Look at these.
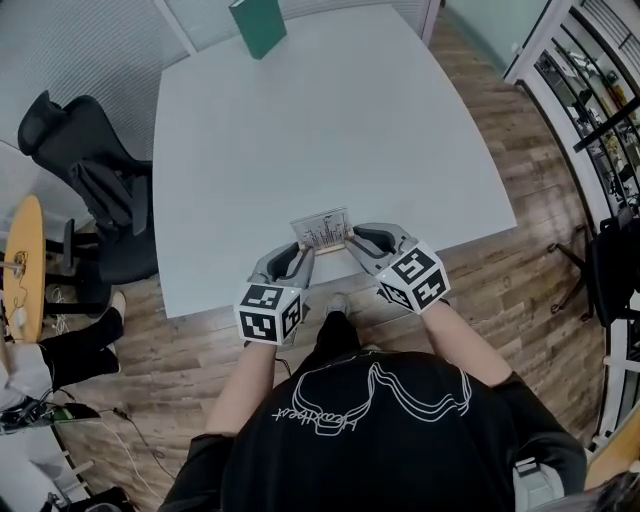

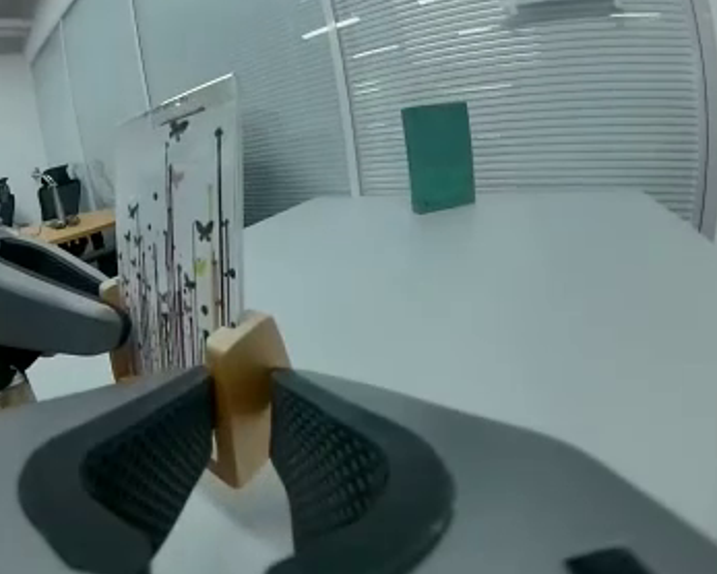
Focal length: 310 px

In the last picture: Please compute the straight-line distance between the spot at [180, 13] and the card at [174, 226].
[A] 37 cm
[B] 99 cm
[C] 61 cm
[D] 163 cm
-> [D]
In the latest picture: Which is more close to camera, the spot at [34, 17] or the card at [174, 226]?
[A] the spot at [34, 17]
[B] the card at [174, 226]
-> [B]
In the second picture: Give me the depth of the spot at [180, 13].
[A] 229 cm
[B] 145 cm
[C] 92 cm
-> [C]
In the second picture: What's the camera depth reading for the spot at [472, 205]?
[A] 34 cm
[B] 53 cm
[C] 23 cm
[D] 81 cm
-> [D]
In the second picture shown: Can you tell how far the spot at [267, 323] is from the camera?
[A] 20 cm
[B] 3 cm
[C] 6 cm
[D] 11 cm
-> [D]
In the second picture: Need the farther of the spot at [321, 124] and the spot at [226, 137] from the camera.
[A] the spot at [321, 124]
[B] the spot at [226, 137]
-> [A]
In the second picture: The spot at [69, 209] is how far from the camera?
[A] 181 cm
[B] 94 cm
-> [A]
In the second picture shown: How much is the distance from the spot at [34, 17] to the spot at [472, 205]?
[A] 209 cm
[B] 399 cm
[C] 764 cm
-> [B]
